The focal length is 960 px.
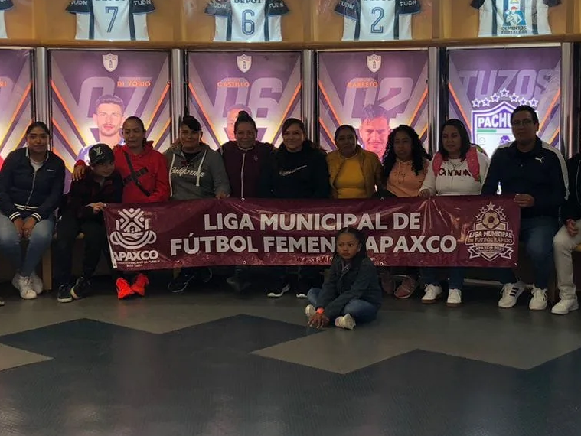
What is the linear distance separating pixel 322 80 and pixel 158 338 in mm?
3824

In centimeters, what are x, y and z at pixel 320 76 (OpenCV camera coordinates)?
(31, -144, 973)

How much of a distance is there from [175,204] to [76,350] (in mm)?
2115

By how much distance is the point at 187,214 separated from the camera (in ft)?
27.6

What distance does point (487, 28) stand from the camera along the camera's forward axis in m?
9.03

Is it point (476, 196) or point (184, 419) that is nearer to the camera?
point (184, 419)

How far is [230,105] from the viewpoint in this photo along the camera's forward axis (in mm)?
9871

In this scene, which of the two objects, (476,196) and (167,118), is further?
(167,118)

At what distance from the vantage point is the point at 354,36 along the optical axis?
955 centimetres

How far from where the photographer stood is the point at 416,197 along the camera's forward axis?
8058mm

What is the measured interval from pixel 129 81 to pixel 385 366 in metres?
4.90

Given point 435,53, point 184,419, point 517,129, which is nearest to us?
point 184,419

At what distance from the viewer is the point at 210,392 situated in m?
5.59

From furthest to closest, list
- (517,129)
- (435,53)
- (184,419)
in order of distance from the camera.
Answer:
(435,53) → (517,129) → (184,419)

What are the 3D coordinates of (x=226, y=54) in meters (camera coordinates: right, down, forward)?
(-0.64, -1.67, 9.83)

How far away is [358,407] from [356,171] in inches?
143

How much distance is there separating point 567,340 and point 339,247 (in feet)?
5.84

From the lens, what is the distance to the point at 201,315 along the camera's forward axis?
7.65 m

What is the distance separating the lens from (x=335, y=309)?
23.5ft

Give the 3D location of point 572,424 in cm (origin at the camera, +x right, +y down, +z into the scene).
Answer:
(146, 107, 491)

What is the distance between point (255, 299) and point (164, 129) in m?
2.45

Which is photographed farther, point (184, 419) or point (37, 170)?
point (37, 170)

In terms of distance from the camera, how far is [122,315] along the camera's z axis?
25.3 ft
